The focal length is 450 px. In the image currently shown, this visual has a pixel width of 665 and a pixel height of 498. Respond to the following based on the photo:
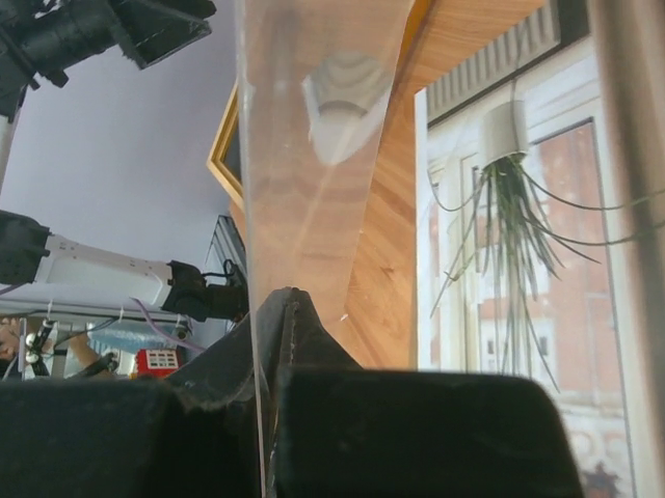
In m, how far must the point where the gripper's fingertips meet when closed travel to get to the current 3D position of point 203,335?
0.945

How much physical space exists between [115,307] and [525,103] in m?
1.029

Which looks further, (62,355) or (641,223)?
(62,355)

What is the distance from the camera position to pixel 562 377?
290 millimetres

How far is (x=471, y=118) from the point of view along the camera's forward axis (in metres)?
0.393

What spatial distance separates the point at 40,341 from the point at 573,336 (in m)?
1.117

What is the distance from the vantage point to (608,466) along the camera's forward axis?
0.259 meters

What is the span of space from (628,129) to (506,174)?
86 mm

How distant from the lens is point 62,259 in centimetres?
62.4

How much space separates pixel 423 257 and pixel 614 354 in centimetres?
17.8

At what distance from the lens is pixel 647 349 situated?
0.827 ft

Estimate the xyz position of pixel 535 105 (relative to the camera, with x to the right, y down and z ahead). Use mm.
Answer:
(149, -106, 338)

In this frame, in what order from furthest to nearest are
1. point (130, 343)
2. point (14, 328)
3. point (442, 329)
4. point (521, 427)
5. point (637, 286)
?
point (130, 343)
point (14, 328)
point (442, 329)
point (637, 286)
point (521, 427)

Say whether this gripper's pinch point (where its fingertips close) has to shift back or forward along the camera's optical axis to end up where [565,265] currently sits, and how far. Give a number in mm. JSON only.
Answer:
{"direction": "forward", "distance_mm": 151}

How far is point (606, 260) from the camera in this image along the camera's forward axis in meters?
0.278

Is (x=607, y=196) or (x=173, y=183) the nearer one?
(x=607, y=196)

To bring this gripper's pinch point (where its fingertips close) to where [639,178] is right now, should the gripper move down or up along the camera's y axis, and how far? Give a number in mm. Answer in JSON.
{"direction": "up", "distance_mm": 58}

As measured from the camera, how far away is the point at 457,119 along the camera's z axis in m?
0.406

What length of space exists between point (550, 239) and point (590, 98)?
9.5cm

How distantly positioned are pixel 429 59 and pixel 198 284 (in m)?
0.510

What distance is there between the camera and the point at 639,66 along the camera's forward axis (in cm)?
27.9

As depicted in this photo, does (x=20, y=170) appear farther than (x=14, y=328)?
No

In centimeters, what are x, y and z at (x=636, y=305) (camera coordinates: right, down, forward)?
(16.9, 3.2, 26.0)

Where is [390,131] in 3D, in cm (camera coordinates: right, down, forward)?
(6.3, -13.1, 50.0)

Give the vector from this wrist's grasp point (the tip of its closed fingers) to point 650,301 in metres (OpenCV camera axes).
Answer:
(0.190, 0.011, 0.106)

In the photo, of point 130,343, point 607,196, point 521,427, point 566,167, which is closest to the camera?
point 521,427

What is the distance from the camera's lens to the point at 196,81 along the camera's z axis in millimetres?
902
